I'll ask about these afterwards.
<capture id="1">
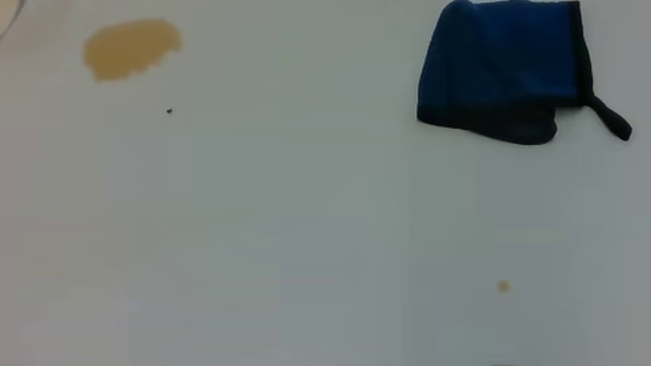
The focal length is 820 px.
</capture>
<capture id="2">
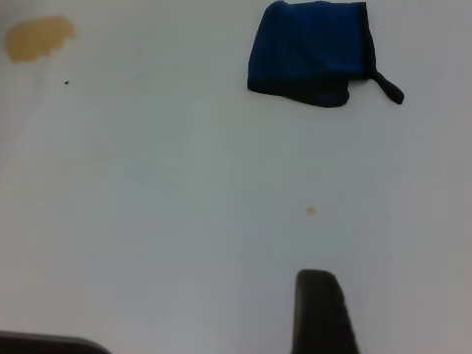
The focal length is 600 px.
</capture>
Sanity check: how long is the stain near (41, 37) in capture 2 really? About 7.3 cm, I think.
